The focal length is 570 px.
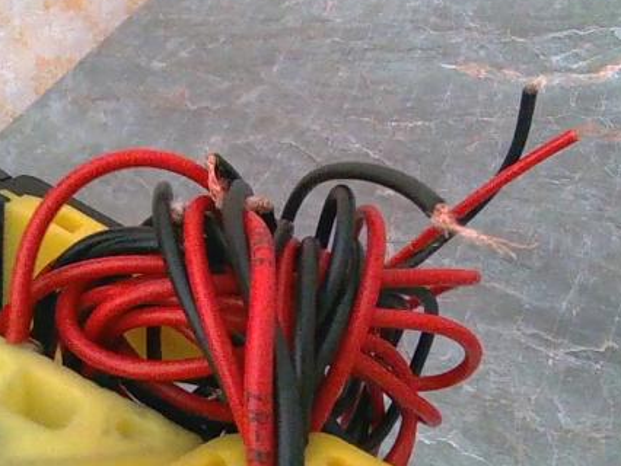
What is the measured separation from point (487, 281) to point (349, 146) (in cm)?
13.2

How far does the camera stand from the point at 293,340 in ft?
0.262

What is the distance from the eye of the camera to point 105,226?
13.8cm

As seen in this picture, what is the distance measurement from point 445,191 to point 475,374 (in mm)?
107

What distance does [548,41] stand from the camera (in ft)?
1.165

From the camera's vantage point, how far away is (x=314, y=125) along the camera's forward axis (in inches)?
15.40

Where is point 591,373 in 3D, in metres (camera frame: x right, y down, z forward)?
(0.119, 0.060, 0.243)

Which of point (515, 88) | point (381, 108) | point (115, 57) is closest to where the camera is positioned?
point (515, 88)

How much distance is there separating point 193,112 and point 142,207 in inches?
3.60

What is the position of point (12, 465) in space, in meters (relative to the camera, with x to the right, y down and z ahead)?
(-0.037, 0.029, 0.067)

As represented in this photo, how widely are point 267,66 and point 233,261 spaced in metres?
0.390

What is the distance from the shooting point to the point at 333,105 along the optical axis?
0.395m

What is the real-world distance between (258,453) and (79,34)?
676 millimetres

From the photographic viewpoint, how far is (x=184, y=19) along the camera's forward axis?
1.767 ft

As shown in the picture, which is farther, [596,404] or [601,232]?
[601,232]

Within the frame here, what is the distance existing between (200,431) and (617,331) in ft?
0.704

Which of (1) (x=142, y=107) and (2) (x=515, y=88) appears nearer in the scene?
(2) (x=515, y=88)

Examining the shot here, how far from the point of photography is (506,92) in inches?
13.57

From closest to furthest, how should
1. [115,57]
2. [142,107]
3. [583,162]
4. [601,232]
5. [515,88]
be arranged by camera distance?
[601,232] < [583,162] < [515,88] < [142,107] < [115,57]

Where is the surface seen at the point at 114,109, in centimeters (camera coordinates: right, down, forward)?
(-17.4, -10.9, 50.0)

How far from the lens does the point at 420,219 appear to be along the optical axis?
0.318m

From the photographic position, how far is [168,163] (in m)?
0.111

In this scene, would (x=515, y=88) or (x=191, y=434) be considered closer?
(x=191, y=434)
